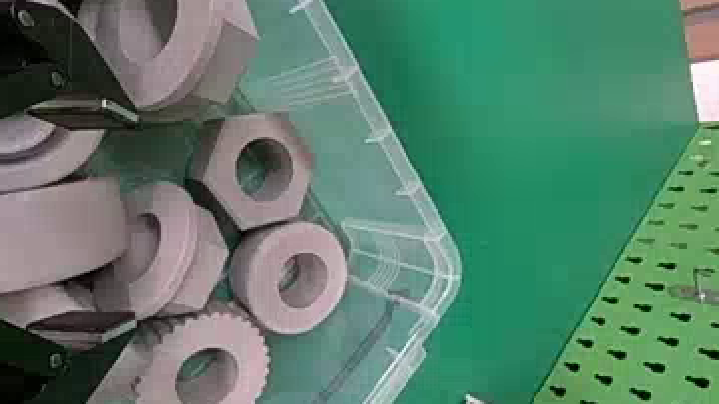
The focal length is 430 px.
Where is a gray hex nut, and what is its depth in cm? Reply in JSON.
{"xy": [257, 134], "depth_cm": 33.2}
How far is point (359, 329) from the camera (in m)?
0.37
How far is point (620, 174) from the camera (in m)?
0.78
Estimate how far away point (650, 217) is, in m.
0.83
